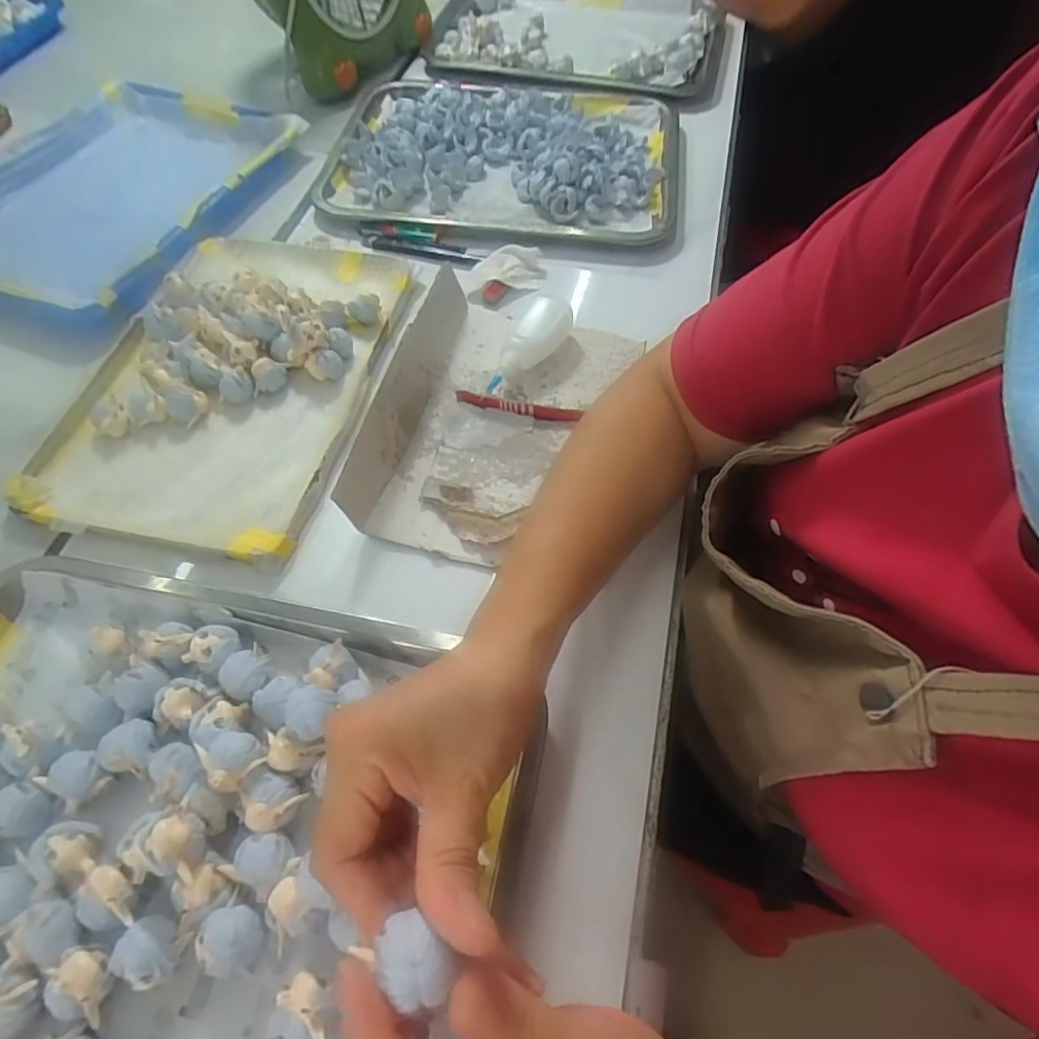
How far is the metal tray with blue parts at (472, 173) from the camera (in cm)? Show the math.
Edge pixels: (332, 150), (677, 178)
True span ≈ 35.5 cm
Span in pixels = √((677 − 332)² + (178 − 150)²) = 346 px
Focal length ≈ 610 px
Distance from the camera = focal length × true span / span in pixels = 610 × 35.5 / 346 = 62.6 cm
